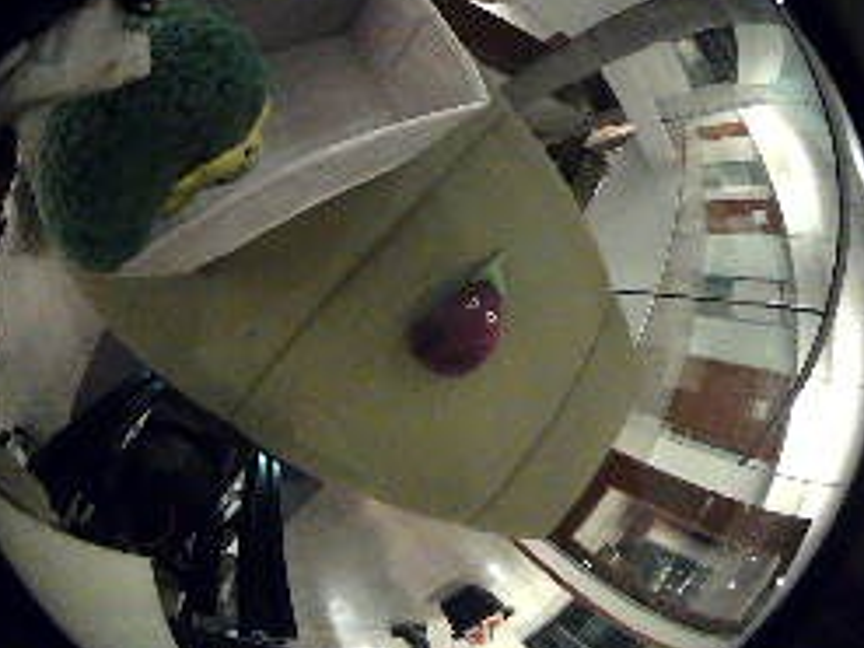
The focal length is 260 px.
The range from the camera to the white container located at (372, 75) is 11.3 in.
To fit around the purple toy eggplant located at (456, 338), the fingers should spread 3.5 in.
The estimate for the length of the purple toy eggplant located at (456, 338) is 5.2 in.
